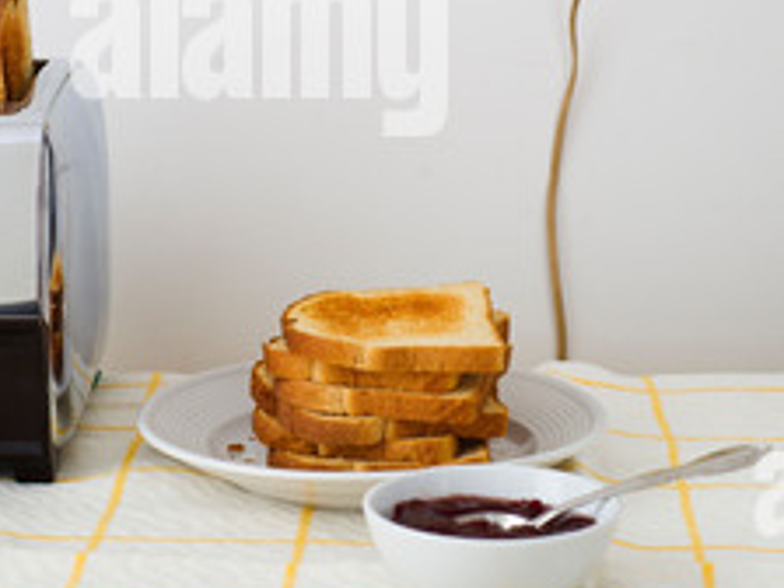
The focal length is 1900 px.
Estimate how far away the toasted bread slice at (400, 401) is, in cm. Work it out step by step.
Edges: (278, 401), (503, 408)
Physical span parallel to the image plane ≈ 14.8 cm
Span in pixels = √((503 − 278)² + (408 − 401)²) = 225 px
Depth = focal length × physical span ÷ span in pixels = 1900 × 14.8 ÷ 225 = 125.0 cm
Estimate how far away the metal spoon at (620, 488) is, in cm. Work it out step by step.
Edges: (492, 526), (783, 452)
Physical span parallel to the image plane ≈ 17.6 cm
Span in pixels = √((783 − 492)² + (526 − 452)²) = 300 px
Depth = focal length × physical span ÷ span in pixels = 1900 × 17.6 ÷ 300 = 111.5 cm
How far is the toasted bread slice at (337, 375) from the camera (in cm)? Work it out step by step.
Edges: (261, 356), (472, 382)
Physical span parallel to the image plane ≈ 14.2 cm
Span in pixels = √((472 − 261)² + (382 − 356)²) = 213 px
Depth = focal length × physical span ÷ span in pixels = 1900 × 14.2 ÷ 213 = 126.7 cm
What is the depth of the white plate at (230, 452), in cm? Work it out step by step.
Edges: (139, 431), (593, 440)
Physical span parallel to the image plane ≈ 32.0 cm
Span in pixels = √((593 − 139)² + (440 − 431)²) = 454 px
Depth = focal length × physical span ÷ span in pixels = 1900 × 32.0 ÷ 454 = 133.9 cm
